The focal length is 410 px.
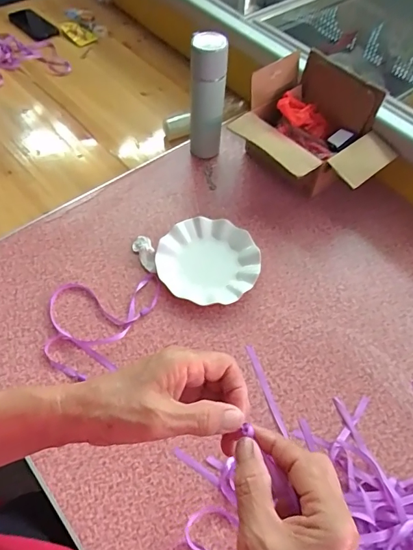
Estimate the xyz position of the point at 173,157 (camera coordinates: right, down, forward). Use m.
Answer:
(-0.073, -0.258, 0.903)

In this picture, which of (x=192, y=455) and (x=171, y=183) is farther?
(x=171, y=183)

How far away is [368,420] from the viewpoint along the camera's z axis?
24.35 inches

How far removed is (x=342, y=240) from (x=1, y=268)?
0.635m

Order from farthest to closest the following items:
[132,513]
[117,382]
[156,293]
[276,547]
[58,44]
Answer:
[58,44] > [156,293] > [132,513] > [117,382] > [276,547]

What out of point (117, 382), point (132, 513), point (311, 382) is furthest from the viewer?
point (311, 382)

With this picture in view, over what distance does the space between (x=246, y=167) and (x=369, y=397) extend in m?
0.526

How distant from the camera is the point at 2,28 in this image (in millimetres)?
1218

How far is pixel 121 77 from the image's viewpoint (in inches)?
42.35

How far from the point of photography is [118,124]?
1049mm

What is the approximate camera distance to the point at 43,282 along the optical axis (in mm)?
722

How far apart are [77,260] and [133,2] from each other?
0.892 metres

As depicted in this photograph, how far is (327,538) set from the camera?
0.233 meters

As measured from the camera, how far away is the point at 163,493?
0.554 m

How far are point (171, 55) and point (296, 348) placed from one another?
3.111ft

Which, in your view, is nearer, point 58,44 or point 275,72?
point 275,72

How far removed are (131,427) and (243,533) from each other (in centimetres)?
9.3

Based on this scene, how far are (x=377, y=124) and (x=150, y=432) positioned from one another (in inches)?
30.04

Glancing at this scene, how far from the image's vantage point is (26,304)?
0.701 m

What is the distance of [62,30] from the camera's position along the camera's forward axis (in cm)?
116.5

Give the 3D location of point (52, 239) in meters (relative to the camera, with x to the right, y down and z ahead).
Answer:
(-0.290, -0.067, 0.772)

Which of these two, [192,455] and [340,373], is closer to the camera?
[192,455]

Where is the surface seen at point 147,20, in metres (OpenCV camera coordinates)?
(-0.175, -0.749, 1.207)
